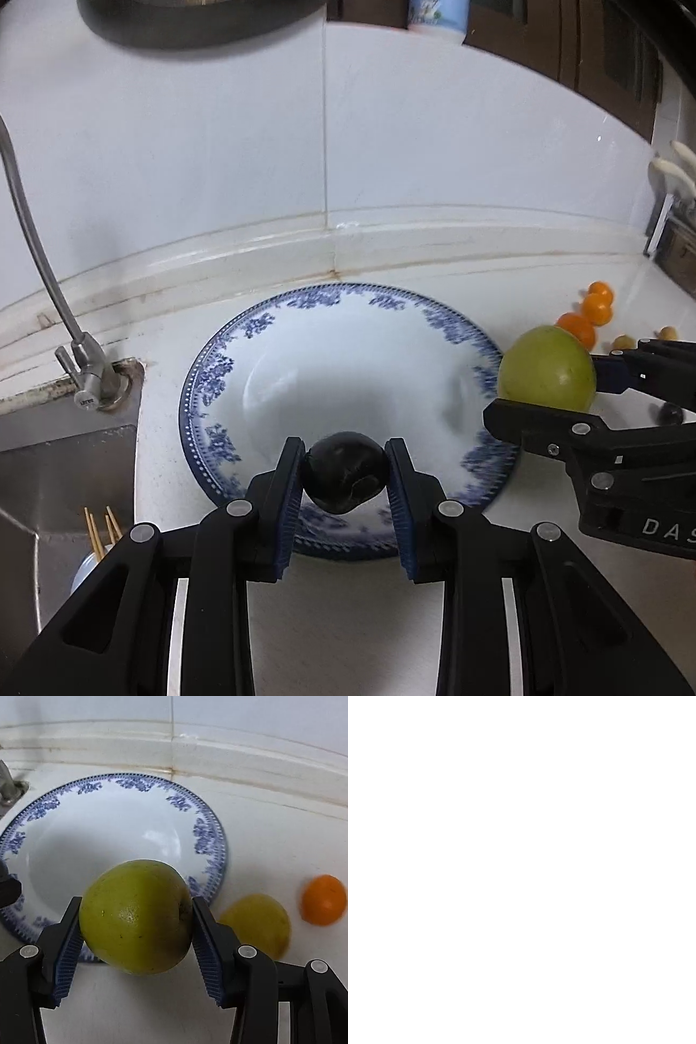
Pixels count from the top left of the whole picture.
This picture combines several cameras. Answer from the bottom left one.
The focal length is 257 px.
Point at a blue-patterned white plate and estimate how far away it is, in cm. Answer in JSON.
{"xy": [117, 822], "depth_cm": 25.2}
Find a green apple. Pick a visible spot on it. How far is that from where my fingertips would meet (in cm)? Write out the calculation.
Where the fingertips would meet: pixel (139, 904), depth ≈ 12.9 cm
Green apple: pixel (136, 916), depth ≈ 8.8 cm
Forward = object depth − fingertip depth = 8.8 − 12.9 = -4.1 cm
Right of the fingertips ≈ -0.1 cm
Down from the fingertips ≈ -0.7 cm
Straight-line distance = √(forward² + right² + down²) = √((-4.1)² + (-0.1)² + (-0.7)²) = 4.2 cm
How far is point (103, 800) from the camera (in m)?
0.28
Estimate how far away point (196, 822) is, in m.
0.23
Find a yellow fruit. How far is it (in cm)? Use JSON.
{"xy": [258, 924], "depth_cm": 12.7}
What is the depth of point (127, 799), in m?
0.28
